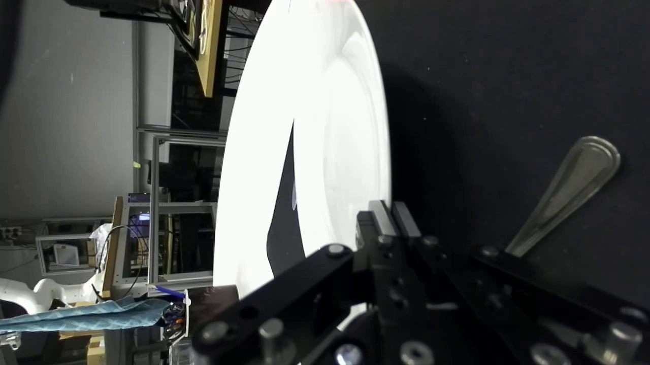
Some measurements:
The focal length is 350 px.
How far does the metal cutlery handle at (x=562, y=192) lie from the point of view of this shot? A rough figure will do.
The depth is 15 centimetres.

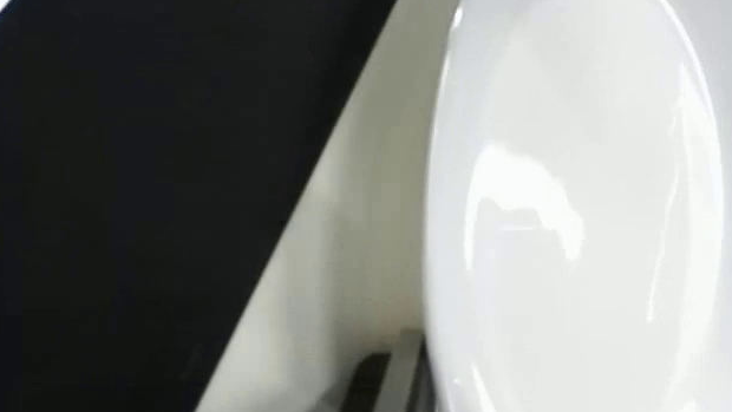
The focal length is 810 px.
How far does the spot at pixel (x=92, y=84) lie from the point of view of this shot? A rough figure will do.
The depth is 12 centimetres.

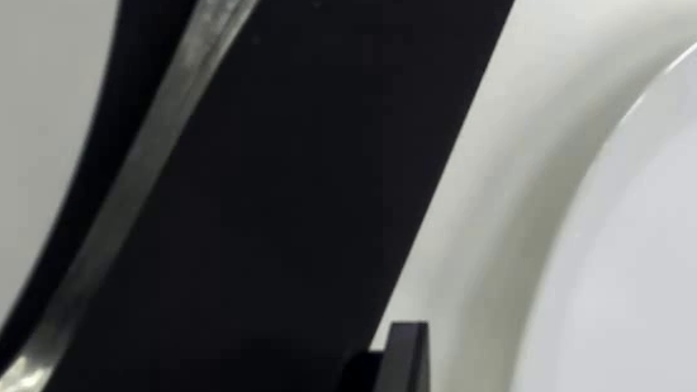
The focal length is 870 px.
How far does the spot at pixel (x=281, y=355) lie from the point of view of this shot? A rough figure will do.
The depth is 16 centimetres.

